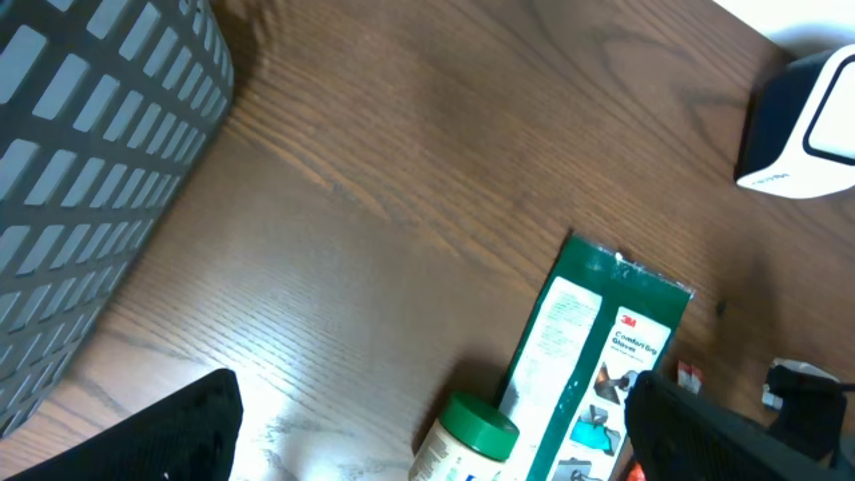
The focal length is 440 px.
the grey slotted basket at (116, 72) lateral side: Left
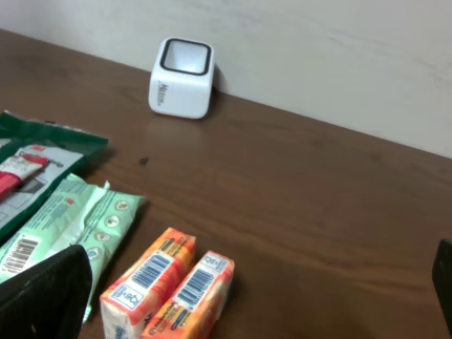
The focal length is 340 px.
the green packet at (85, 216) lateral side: Left
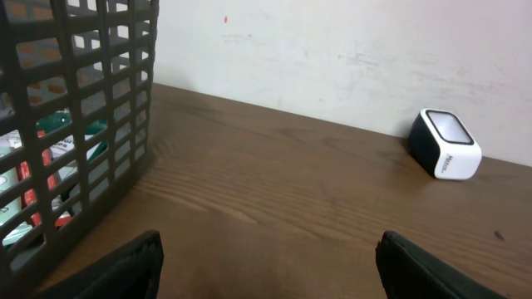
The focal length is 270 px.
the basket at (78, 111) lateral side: Left
